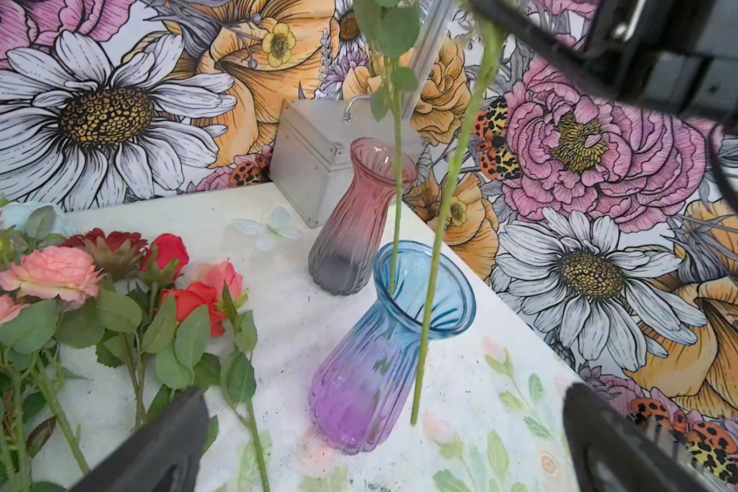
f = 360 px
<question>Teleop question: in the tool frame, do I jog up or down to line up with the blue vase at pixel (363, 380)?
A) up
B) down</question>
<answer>B)</answer>
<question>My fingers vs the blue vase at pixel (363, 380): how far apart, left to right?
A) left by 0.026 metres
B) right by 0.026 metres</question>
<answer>A)</answer>
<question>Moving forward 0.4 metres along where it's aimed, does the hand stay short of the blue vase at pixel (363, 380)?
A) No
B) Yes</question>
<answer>A)</answer>
